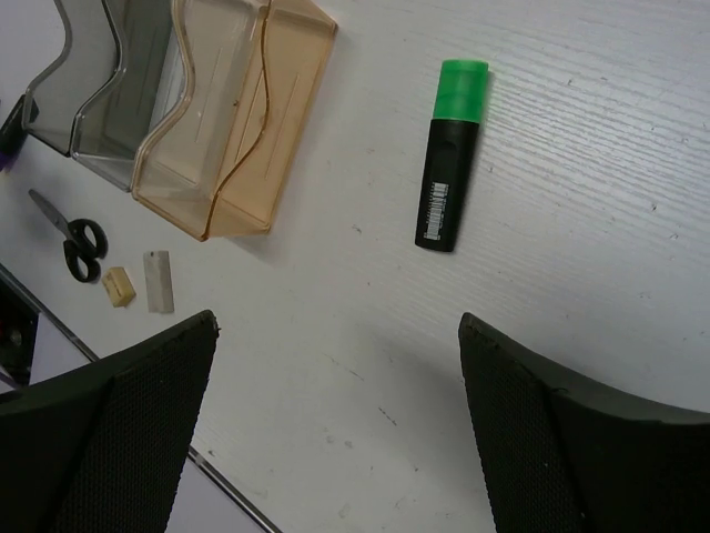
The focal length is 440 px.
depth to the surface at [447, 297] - 10 inches.
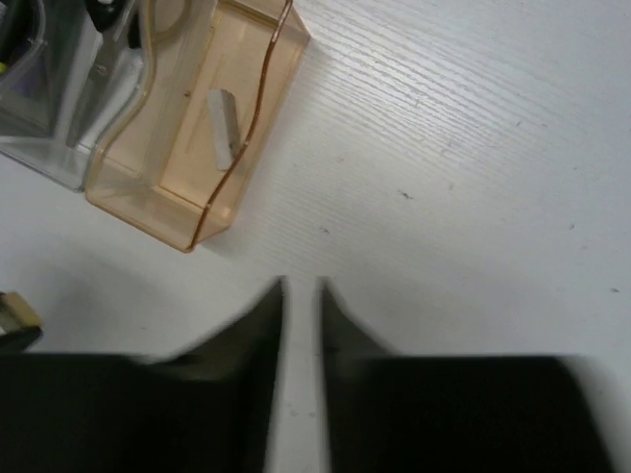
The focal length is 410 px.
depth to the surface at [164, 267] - 13 inches.
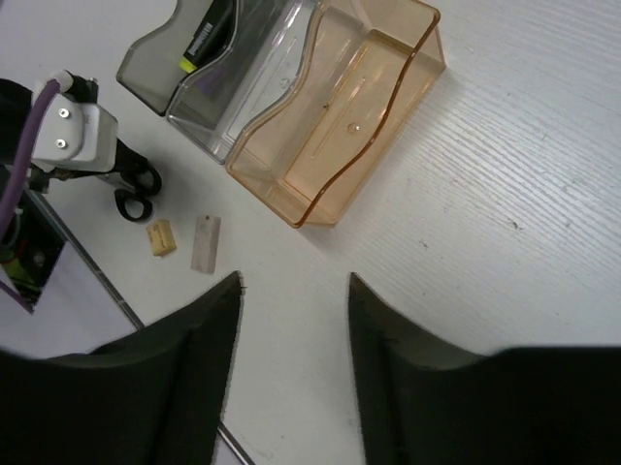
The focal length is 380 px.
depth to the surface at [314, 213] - 13 inches.
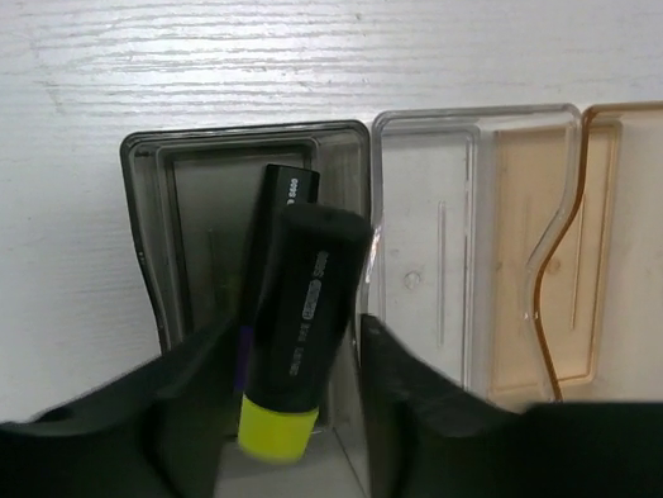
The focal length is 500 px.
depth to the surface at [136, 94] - 8 inches.
